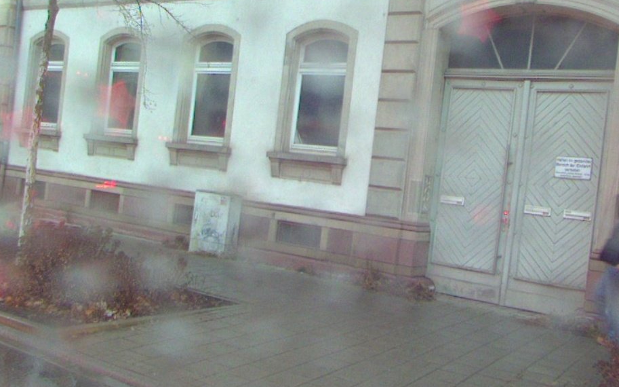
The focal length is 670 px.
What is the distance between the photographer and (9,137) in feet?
51.0

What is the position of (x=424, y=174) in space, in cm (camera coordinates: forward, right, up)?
(979, 169, 27)

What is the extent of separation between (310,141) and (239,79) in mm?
1809

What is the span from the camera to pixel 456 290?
9.82 meters

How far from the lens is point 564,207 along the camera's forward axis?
904cm

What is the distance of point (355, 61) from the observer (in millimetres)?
10492

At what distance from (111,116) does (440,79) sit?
7.30m

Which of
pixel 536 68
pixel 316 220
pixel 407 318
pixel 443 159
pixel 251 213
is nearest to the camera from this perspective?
pixel 407 318

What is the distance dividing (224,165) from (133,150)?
7.77 ft

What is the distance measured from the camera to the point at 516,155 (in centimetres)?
948

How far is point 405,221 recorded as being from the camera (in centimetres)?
990

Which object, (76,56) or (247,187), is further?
(76,56)

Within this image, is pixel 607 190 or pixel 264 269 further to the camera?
pixel 264 269

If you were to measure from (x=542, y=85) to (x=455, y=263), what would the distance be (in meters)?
2.76

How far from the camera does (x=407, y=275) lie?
978 cm

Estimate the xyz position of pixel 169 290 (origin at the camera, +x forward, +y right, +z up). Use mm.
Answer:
(7644, -1584, -1054)

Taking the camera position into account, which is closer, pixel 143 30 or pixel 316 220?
pixel 316 220

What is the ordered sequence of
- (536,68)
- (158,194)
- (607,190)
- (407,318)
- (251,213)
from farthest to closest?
(158,194) → (251,213) → (536,68) → (607,190) → (407,318)

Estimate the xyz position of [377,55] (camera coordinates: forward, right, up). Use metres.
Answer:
(10.31, 1.05, 2.05)

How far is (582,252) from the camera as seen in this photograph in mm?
8884

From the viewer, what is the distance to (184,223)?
12514mm

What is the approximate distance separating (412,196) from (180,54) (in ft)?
18.1

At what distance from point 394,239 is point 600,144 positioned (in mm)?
3108
